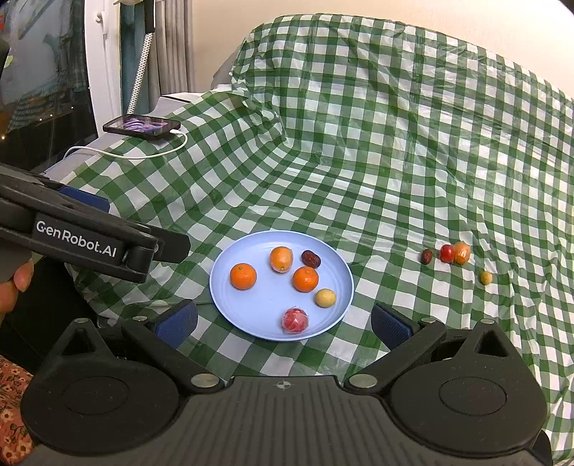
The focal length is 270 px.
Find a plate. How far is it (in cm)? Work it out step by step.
Position in the image: (229, 286)
Opposite edges: (209, 285), (354, 285)
Size in pixels = 354 - 209 = 145 px
Physical size ≈ 20.0 cm
Depth = focal length · physical size / size in pixels = 270 · 20.0 / 145 = 37.2 cm
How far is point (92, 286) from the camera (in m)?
0.292
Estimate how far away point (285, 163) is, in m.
0.671
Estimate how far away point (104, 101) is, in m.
0.860
